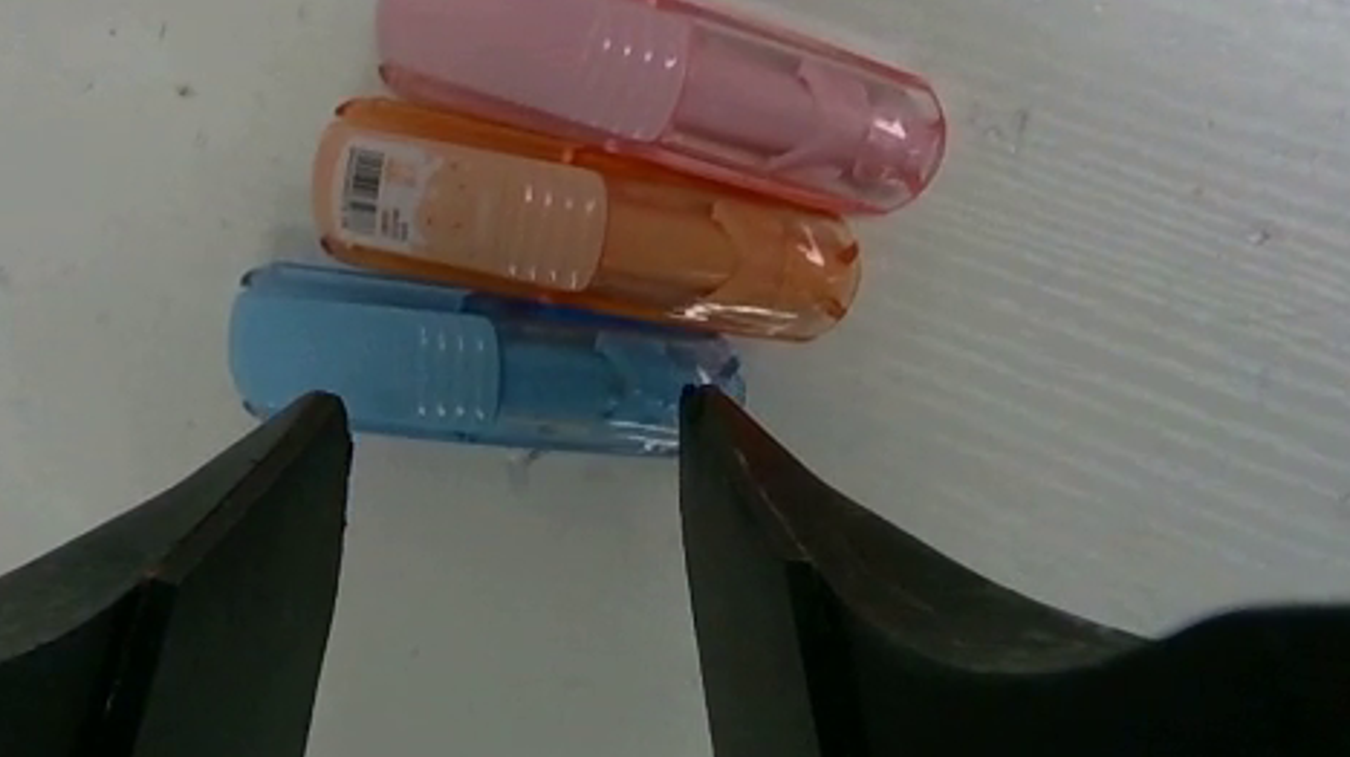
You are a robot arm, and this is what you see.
### After a quarter turn to the right, which edge would the orange tube be closer to, the top or bottom?
Top

### If the image were rotated a full 360 degrees, which side would the orange tube be on, left or right?
Left

